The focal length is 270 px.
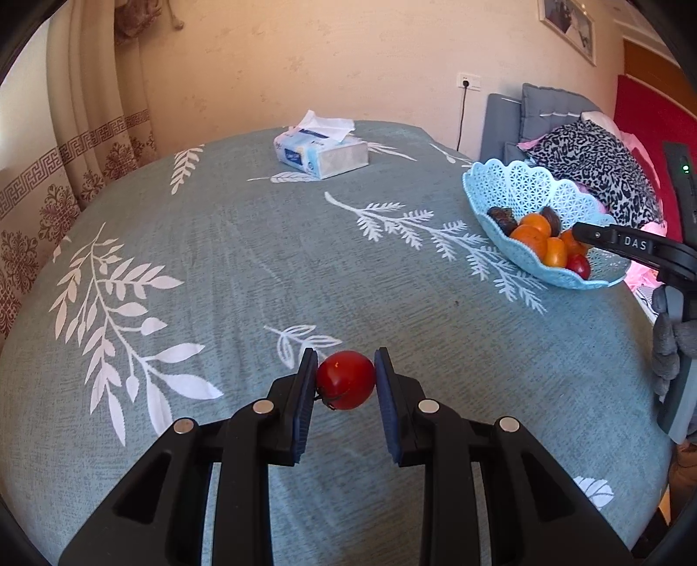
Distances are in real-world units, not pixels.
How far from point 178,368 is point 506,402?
8.80 inches

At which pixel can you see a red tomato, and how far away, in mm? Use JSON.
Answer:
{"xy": [346, 379], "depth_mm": 110}

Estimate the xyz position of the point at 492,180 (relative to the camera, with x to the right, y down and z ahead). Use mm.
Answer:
(187, -137, 286)

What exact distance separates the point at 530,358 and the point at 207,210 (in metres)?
0.37

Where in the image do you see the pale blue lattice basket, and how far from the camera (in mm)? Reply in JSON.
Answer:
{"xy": [540, 270], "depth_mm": 178}

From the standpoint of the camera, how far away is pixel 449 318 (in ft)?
0.63

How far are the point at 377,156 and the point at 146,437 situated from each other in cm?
46.9

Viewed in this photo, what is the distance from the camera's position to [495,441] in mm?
62

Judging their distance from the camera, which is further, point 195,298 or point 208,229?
point 208,229

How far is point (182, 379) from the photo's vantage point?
0.499 ft

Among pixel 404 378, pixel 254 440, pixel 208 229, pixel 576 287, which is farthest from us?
pixel 208 229

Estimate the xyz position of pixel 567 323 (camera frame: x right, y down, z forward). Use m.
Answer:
(0.202, 0.032, 0.180)

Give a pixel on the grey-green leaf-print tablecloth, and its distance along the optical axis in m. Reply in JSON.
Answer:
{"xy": [244, 270], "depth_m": 0.226}

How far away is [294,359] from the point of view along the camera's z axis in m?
0.17

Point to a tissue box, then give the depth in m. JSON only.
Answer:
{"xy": [321, 154], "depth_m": 0.321}

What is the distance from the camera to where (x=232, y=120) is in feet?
2.85

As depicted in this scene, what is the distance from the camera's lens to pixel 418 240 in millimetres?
254

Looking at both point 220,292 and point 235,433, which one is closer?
point 235,433

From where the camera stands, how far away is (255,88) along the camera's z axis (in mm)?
810

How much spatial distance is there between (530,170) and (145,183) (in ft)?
2.07

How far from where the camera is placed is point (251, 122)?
0.91m
